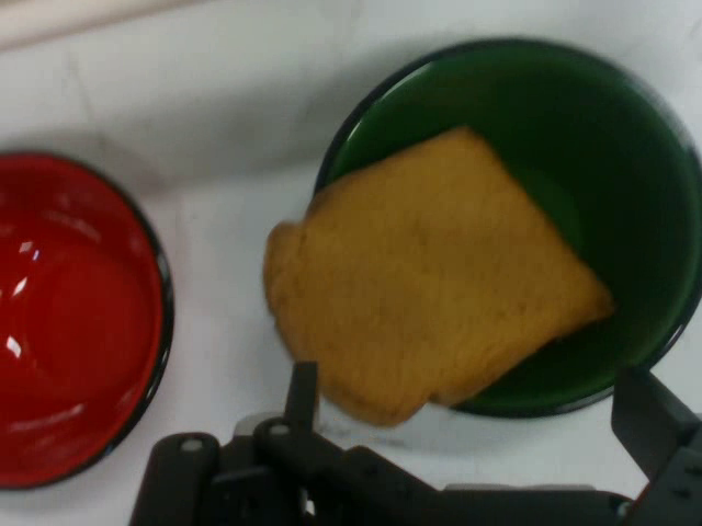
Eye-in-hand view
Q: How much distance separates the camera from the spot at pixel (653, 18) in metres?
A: 0.321 meters
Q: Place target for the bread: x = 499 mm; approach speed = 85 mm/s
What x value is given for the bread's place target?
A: 499 mm
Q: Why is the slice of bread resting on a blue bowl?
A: The bowl is green, not blue.
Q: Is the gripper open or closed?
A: The gripper is open.
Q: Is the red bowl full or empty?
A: The red bowl is empty.
